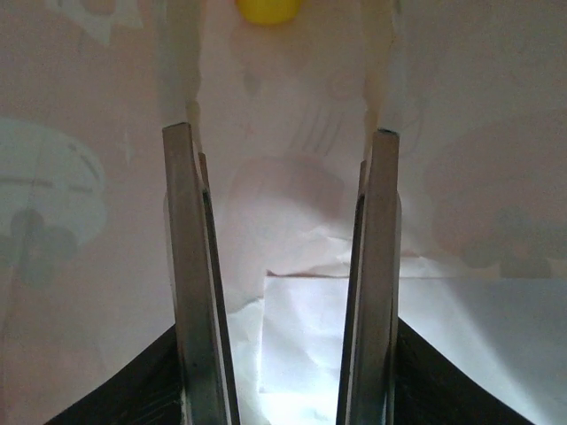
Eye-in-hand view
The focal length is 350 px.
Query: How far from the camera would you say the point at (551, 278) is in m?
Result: It's about 0.143 meters away.
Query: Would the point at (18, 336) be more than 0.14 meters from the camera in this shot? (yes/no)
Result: Yes.
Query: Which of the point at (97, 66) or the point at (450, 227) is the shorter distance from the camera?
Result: The nearer one is the point at (450, 227).
